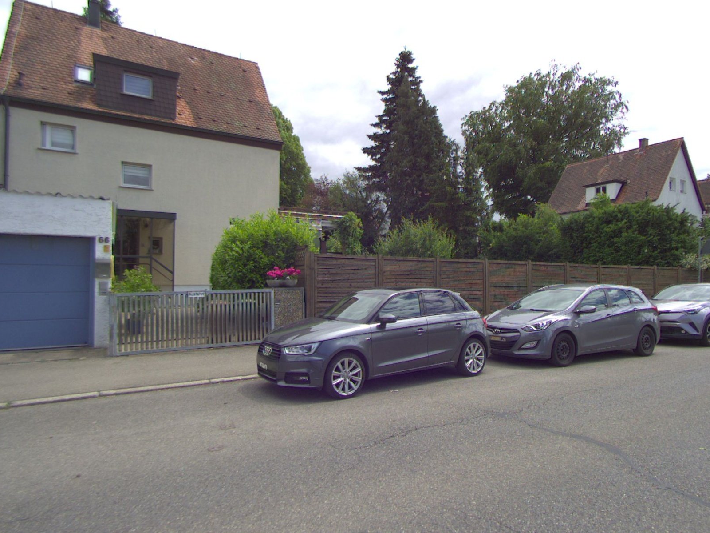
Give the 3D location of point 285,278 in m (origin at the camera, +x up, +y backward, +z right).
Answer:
(-0.27, -9.96, -1.55)

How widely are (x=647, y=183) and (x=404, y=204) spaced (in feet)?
58.5

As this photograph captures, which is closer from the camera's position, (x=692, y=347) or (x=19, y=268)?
(x=19, y=268)

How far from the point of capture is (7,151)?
14213mm

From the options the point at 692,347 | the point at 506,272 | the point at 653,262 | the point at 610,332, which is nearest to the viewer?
the point at 610,332

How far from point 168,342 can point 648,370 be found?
868 centimetres

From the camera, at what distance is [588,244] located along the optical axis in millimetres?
21839

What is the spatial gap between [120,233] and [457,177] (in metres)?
23.2

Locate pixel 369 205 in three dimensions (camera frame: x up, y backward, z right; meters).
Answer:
(5.54, -41.28, 1.38)

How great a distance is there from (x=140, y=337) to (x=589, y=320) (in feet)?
28.2

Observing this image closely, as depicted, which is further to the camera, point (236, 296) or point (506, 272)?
point (506, 272)

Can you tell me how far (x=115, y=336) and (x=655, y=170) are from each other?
36602 millimetres

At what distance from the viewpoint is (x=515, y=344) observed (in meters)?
7.86

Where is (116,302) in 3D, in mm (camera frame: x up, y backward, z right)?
(-647, -8343, -4481)

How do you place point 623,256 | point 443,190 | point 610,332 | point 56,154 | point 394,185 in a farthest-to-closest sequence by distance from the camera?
point 394,185 → point 443,190 → point 623,256 → point 56,154 → point 610,332

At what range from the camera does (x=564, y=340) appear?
7955 millimetres

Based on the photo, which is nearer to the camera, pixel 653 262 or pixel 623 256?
pixel 653 262

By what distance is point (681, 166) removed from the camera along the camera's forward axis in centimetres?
3313

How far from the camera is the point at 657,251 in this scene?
19.4 metres

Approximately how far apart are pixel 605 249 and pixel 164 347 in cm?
1980

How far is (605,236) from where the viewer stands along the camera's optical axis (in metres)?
20.7

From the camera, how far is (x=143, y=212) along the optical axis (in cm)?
1492

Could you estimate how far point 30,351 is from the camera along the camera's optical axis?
8693 millimetres
